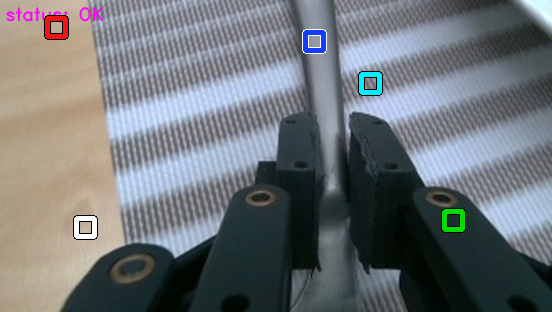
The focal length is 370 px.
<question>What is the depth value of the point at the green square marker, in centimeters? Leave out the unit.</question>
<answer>6.4</answer>
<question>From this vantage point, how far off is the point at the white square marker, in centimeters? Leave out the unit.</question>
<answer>11.1</answer>
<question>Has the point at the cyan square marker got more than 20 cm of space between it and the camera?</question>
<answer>no</answer>
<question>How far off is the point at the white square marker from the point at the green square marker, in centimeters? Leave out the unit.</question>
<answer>10.0</answer>
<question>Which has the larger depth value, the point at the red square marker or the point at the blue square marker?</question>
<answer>point at the red square marker</answer>
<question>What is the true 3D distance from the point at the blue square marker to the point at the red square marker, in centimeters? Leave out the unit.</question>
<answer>9.6</answer>
